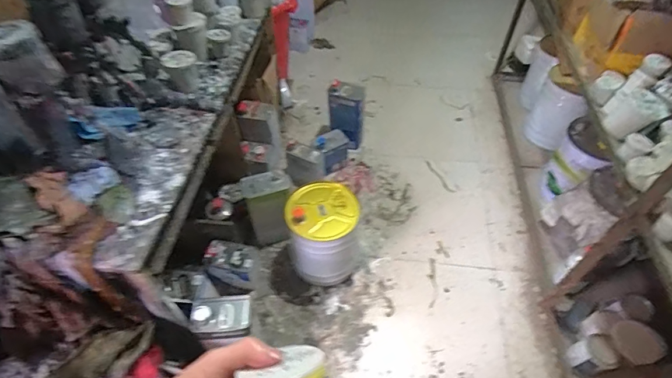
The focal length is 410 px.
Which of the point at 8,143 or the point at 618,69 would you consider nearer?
the point at 8,143

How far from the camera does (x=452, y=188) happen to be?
177.1cm

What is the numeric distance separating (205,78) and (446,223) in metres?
1.066

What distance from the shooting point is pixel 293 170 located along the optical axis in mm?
1772

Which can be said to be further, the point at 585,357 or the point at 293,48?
the point at 293,48

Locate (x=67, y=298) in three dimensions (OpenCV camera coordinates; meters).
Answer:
(-0.606, 0.248, 0.918)

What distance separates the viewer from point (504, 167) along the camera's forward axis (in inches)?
72.14

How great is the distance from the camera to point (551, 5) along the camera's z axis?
160.8 centimetres

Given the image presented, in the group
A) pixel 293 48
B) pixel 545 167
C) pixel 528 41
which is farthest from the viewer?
pixel 293 48

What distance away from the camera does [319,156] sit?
5.660 feet

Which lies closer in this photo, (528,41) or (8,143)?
(8,143)

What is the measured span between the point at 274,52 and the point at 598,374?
167.0 centimetres

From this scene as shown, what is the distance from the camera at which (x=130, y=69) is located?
1256 millimetres

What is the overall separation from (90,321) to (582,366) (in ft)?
4.589

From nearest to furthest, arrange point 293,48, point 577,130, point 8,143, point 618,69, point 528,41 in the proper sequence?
point 8,143
point 618,69
point 577,130
point 528,41
point 293,48

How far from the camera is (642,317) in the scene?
1.278m

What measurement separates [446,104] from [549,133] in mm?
497

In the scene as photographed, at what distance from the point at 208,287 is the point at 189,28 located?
0.823 meters

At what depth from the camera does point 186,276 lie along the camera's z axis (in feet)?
4.143

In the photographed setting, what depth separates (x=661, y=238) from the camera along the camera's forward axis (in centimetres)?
95.4

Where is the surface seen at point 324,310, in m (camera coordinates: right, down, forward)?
(-0.041, 0.441, 1.480)

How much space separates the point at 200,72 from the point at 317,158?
24.99 inches

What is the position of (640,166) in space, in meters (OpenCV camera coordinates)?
(0.768, -0.057, 1.026)
